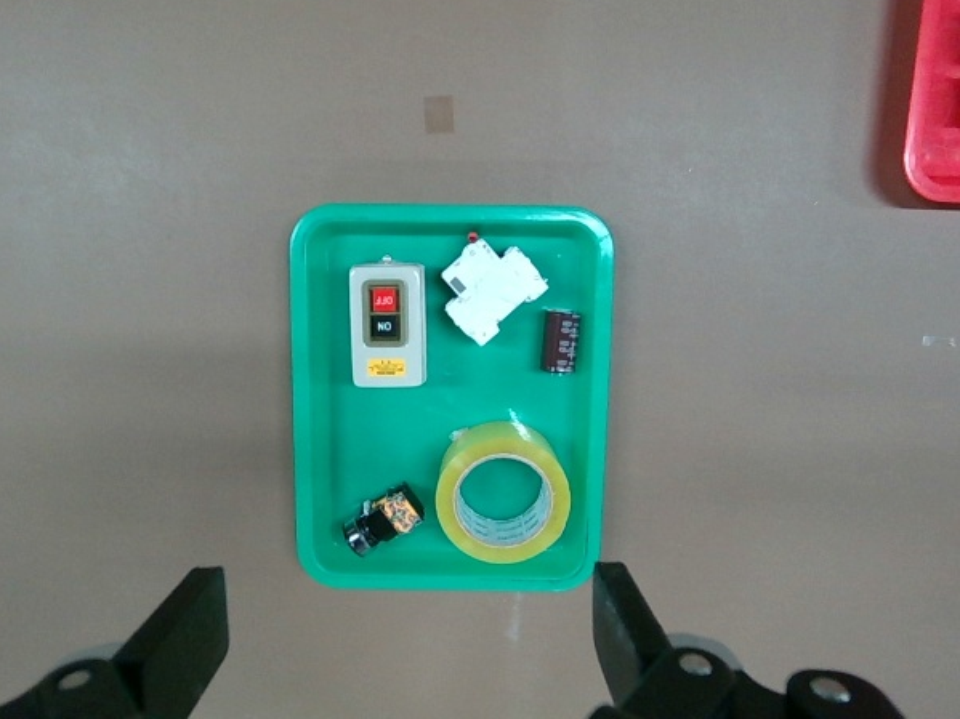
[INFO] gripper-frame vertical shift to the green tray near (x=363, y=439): down by 6 cm
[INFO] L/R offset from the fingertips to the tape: right by 5 cm
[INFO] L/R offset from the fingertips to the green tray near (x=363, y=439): left by 7 cm
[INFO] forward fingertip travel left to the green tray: 38 cm
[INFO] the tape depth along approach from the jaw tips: 35 cm
